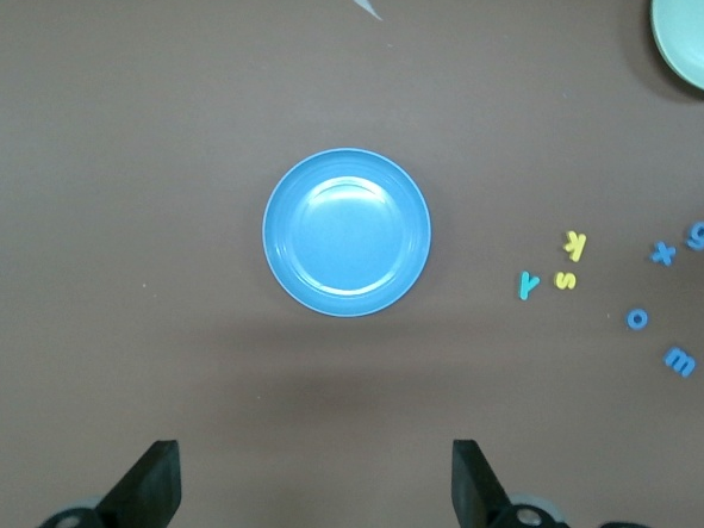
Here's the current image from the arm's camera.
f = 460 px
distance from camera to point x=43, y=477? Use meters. 0.60
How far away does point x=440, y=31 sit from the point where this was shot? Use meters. 0.55
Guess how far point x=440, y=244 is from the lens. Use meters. 0.57
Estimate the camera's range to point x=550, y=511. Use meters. 0.61
